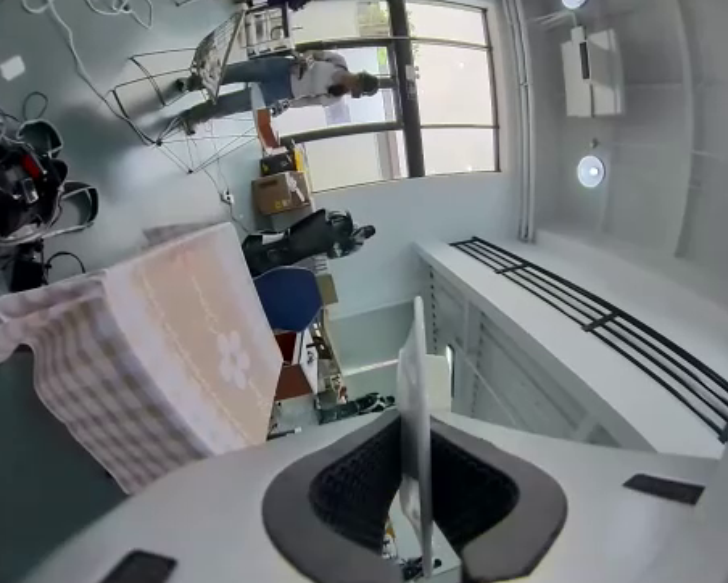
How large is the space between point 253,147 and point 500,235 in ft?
15.448

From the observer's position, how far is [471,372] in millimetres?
3387

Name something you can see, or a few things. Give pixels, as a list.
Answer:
- plate (414, 400)

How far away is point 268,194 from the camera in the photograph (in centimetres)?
303.3

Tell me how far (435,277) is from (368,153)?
2.515m

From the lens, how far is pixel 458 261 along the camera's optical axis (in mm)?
3195

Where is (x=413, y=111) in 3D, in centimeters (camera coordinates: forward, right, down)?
(354.5, 74.8, -308.8)

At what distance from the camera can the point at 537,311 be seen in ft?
6.150

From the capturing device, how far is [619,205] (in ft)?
8.785

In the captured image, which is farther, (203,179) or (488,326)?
(488,326)

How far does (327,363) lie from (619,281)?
4.916 meters

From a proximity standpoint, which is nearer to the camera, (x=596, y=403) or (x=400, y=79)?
(x=596, y=403)

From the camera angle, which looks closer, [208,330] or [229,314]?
[208,330]

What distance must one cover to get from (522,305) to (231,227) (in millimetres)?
2337

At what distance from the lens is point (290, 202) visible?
3.129 meters

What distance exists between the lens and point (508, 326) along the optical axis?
193.0cm

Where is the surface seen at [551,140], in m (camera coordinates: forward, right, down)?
(3.423, 3.540, -3.010)

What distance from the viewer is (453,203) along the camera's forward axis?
4.128 meters
